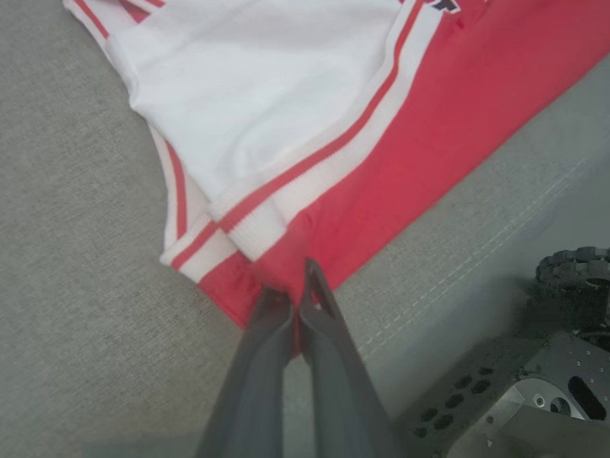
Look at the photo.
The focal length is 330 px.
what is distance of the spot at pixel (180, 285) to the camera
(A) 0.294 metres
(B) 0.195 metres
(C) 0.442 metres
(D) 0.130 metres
D
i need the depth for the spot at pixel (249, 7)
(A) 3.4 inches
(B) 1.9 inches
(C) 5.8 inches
C
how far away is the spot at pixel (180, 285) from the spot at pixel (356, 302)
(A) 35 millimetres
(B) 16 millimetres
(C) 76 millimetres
C
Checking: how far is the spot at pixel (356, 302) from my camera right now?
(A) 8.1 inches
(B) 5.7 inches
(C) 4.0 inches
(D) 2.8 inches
B
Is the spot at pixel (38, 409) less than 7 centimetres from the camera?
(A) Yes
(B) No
B
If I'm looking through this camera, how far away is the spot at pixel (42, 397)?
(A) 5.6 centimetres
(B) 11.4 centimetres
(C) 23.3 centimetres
B
